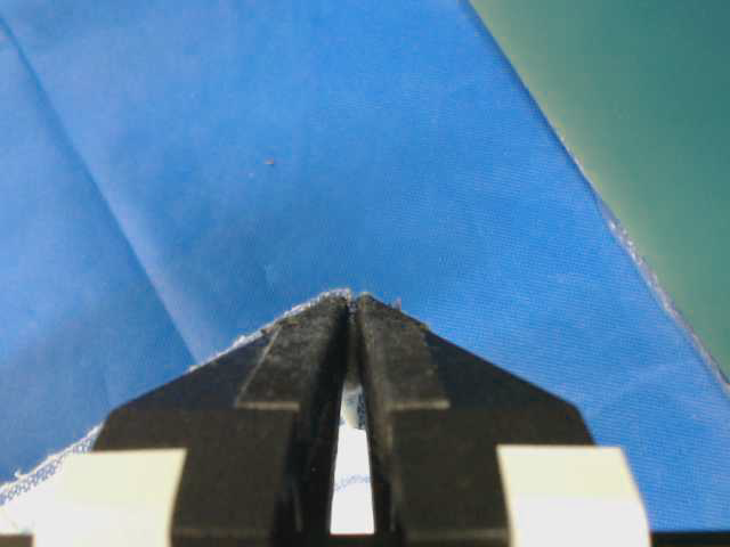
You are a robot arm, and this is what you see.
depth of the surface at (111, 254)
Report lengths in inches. 11 in
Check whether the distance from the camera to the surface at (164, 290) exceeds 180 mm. Yes
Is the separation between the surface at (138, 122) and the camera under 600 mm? Yes
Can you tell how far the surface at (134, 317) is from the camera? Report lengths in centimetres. 28 cm
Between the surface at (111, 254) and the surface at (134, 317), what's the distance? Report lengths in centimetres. 3 cm
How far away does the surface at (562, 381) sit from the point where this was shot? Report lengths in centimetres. 27 cm
